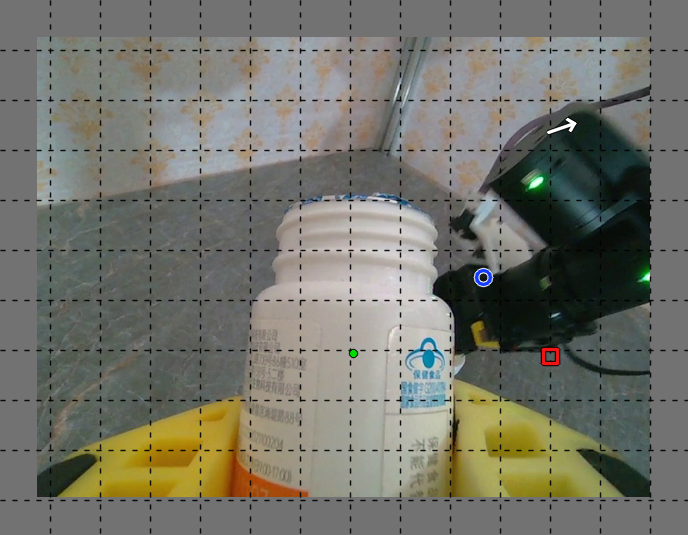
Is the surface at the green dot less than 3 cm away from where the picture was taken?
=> No.
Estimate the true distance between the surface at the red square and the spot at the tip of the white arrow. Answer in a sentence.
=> The estimated distance from the spot at the tip of the white arrow to the surface at the red square is 32.4 cm.
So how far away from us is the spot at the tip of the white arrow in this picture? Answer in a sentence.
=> In camera coordinates, the spot at the tip of the white arrow has a depth of 19.9 cm.
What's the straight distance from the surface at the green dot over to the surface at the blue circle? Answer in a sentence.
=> The direct distance between the surface at the green dot and the surface at the blue circle works out to 25.4 cm.
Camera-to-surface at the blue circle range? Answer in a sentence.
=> From the lens, the surface at the blue circle is about 29.1 cm away.
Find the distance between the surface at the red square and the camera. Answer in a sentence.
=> The surface at the red square lies at roughly 43.8 cm from the camera.
